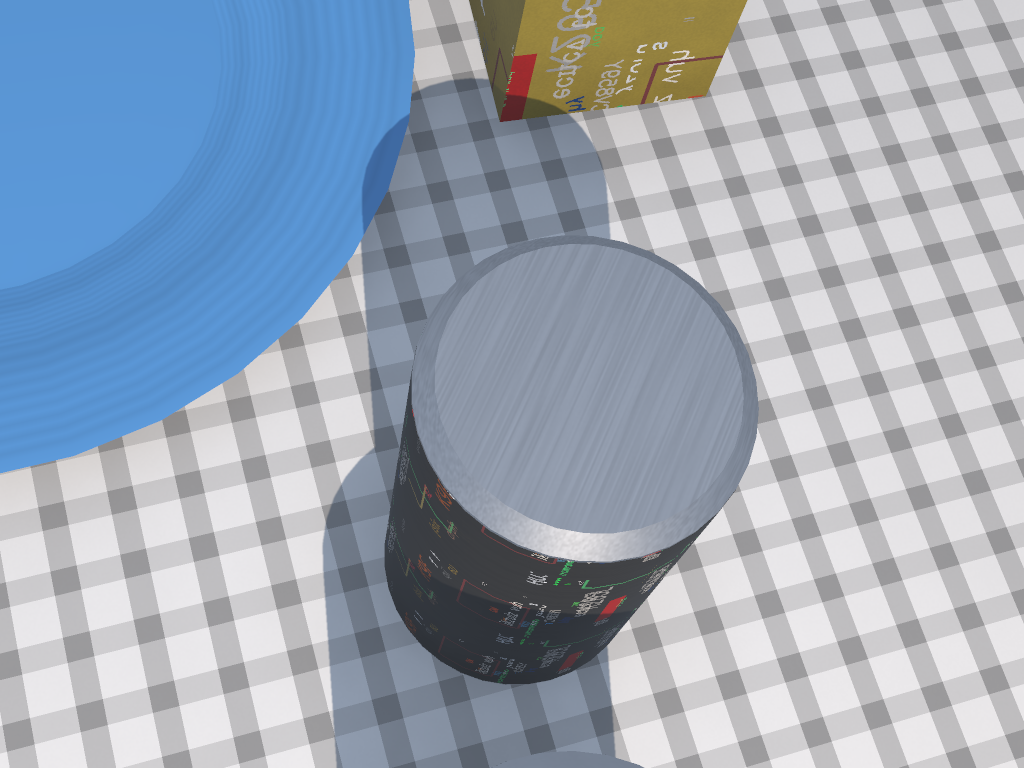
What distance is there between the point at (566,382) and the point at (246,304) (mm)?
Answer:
143
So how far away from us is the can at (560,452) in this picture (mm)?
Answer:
267
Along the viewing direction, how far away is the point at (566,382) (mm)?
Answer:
273
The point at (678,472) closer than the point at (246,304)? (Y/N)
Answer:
Y.
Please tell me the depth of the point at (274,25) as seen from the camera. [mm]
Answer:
429
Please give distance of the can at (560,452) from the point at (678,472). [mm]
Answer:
22
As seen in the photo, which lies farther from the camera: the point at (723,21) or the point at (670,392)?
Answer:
point at (723,21)
